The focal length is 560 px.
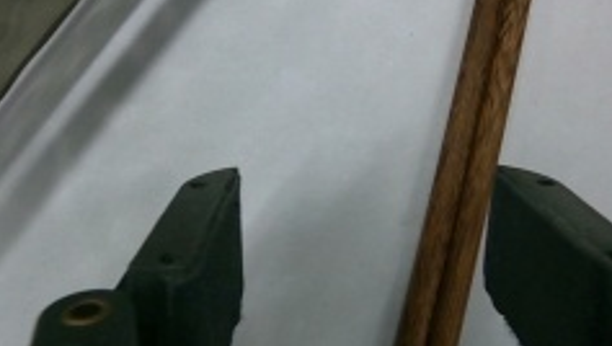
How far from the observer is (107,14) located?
0.133 metres

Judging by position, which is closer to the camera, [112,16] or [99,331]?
[99,331]

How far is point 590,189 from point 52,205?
125 millimetres

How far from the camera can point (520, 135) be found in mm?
129

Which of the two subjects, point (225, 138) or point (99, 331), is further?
point (225, 138)

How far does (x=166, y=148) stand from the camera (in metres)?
0.131

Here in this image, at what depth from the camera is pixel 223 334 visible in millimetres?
84

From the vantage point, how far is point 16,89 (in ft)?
0.433

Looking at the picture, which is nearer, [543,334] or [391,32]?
[543,334]

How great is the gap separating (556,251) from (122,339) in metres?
0.058

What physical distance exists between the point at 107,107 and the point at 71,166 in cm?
1.6

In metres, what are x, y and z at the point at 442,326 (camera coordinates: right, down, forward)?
(0.031, 0.035, 0.126)

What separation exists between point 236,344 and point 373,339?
0.103 ft

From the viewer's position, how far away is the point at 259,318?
0.129 m

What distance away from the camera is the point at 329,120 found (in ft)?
0.428

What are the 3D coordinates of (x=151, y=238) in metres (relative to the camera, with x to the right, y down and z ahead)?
(-0.021, 0.009, 0.078)

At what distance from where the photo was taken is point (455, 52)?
0.130 metres

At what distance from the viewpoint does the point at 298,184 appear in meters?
0.130

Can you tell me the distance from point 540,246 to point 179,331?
5.2 centimetres

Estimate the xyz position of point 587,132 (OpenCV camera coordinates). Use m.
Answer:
(0.066, -0.009, 0.128)

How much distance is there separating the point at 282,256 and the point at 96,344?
7.1 centimetres
